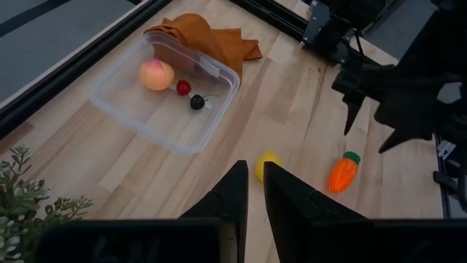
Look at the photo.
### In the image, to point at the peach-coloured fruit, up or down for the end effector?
up

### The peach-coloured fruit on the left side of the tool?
Yep.

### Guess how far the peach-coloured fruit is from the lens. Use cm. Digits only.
36.6

